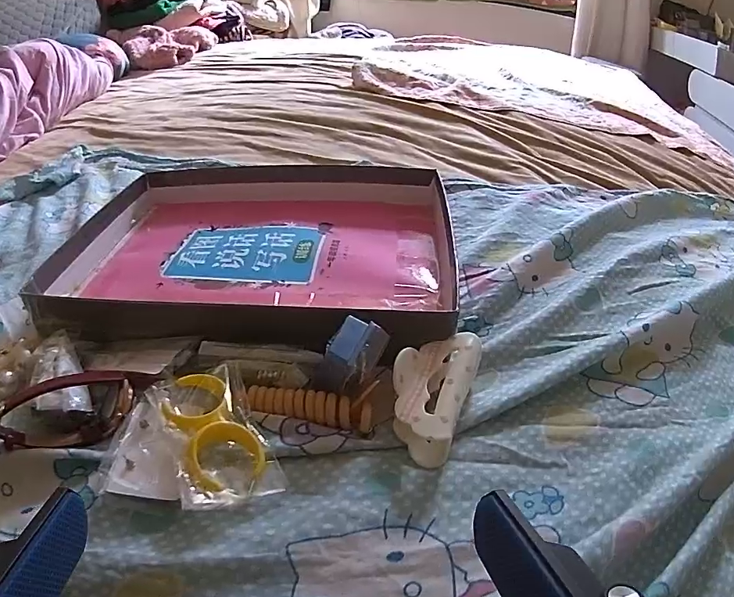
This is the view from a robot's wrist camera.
The wide bed @ <363, 106> is at a depth of 30.2 in.
From where the picture was taken, the pale blue cartoon-cat print cover @ <635, 348> is about 11.3 in away.
The 3D distance between the wide bed @ <363, 106> and the pale blue cartoon-cat print cover @ <635, 348> comes to 24.5 in.
Seen from the camera, the point at <572, 498> lies at a depth of 8.1 in.
The depth of the point at <96, 0> is 65.8 in.
The Euclidean distance from the point at <488, 24> to the point at <606, 284> measures 105.8 in.
